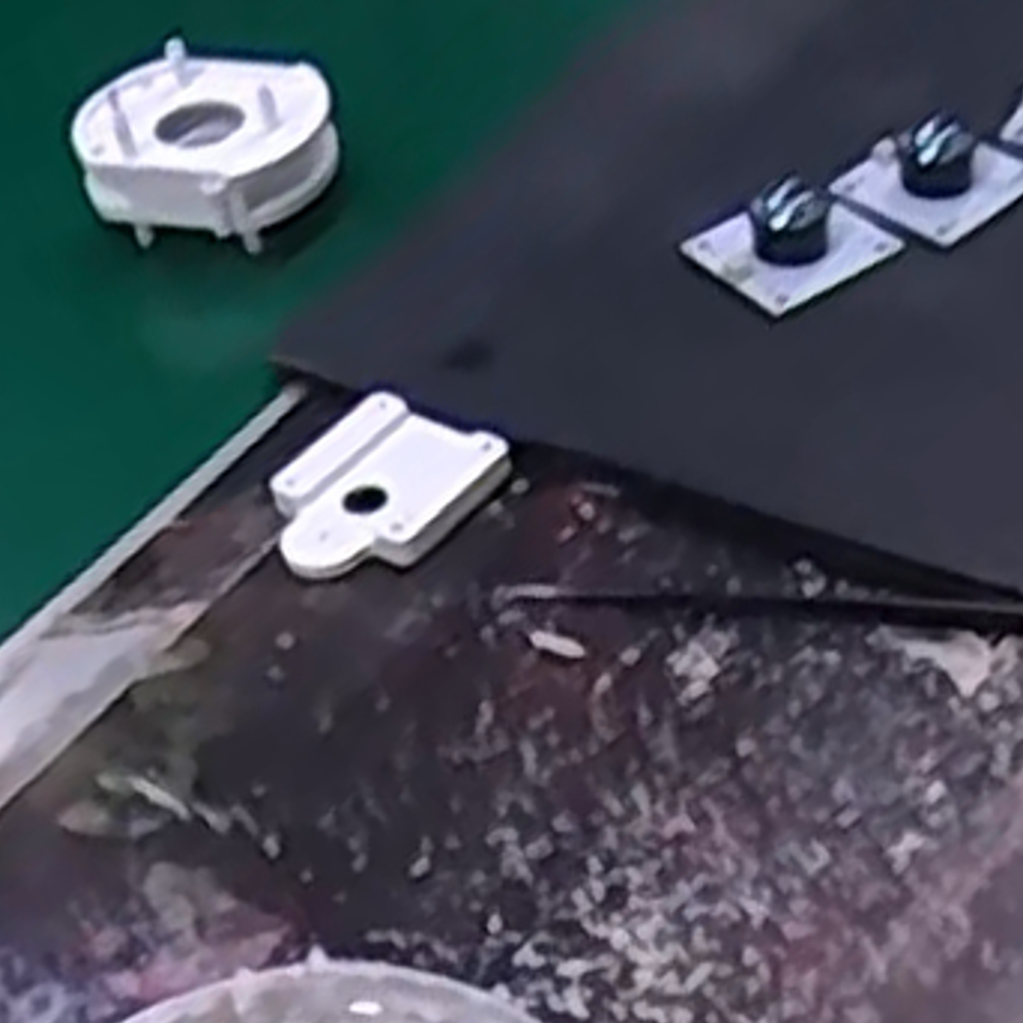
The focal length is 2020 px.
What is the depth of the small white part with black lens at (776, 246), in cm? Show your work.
Opposite edges: (680, 251), (903, 243)
Actual span ≈ 5.9 cm
Apparent span = √((903 − 680)² + (251 − 243)²) = 223 px
Depth = focal length × actual span / apparent span = 2020 × 5.9 / 223 = 53.4 cm
